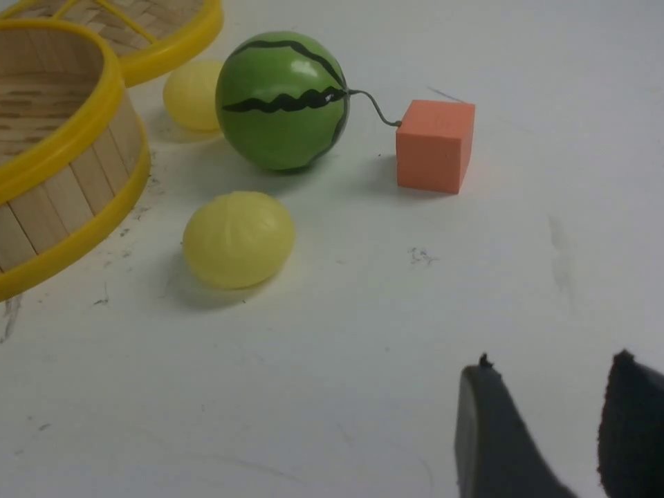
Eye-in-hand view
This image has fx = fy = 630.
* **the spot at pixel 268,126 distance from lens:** 33.9 centimeters
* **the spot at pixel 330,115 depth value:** 34.3 centimeters
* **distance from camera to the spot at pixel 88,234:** 34.6 centimeters
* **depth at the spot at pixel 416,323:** 28.7 centimeters
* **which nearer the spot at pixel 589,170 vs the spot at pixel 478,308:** the spot at pixel 478,308
